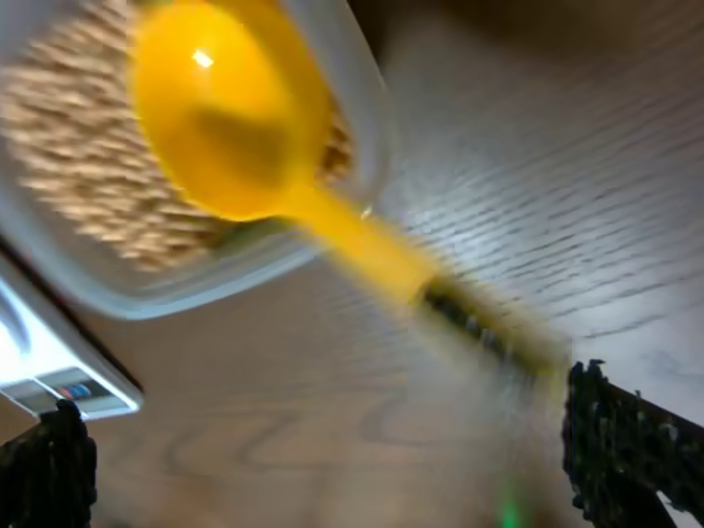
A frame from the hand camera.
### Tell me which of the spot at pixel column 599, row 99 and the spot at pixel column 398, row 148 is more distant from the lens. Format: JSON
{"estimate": "spot at pixel column 398, row 148"}

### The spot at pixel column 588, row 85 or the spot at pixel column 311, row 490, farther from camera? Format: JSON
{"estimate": "spot at pixel column 311, row 490"}

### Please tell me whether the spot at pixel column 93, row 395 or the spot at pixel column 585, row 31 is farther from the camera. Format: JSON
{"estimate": "spot at pixel column 93, row 395"}

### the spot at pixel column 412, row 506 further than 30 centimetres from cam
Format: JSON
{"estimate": true}

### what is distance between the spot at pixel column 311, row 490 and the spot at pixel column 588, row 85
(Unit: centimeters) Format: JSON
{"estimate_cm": 35.2}

